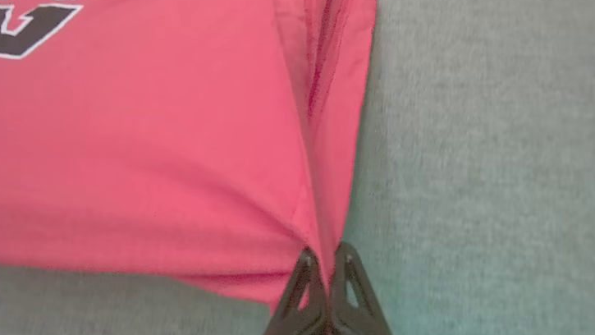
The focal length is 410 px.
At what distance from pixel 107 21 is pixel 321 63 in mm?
103

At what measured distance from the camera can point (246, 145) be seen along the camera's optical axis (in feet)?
0.47

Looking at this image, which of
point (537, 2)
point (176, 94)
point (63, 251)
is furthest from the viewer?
point (537, 2)

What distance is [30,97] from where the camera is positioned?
172 millimetres

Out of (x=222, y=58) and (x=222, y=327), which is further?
(x=222, y=58)

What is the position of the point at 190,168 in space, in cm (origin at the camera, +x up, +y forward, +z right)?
(-0.1, 13.9, -3.6)

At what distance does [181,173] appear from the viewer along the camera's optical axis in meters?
0.14

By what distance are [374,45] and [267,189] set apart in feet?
0.29

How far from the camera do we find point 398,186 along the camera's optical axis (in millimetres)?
145

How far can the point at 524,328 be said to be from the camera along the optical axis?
11.8 centimetres

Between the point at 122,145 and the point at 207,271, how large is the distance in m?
0.06

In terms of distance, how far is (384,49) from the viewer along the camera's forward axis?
0.18 metres

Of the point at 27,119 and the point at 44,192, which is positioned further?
the point at 27,119

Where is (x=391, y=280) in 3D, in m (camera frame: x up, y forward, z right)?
(-0.037, 0.129, 0.031)

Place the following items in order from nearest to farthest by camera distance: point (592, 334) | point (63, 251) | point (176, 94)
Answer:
point (592, 334), point (63, 251), point (176, 94)

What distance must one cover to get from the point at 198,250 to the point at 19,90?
11.1cm

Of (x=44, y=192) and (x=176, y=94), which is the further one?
(x=176, y=94)

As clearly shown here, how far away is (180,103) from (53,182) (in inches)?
2.05

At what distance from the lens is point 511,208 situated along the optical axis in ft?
0.45

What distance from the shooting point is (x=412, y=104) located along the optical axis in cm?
16.2

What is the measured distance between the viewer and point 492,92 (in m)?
0.16

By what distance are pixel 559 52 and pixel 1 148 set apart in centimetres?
22.3

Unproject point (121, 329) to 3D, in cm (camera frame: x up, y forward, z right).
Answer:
(-5.5, 13.4, -6.0)
